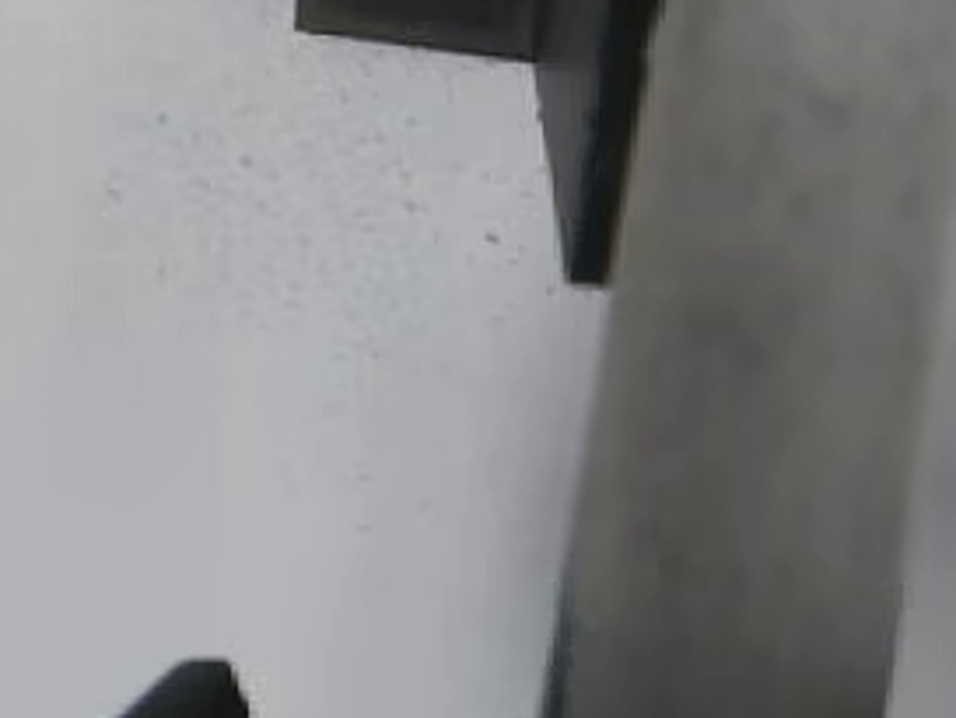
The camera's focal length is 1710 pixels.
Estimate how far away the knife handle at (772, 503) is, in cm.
9.0
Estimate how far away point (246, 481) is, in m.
0.232
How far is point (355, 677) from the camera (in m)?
0.243
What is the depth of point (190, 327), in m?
0.224
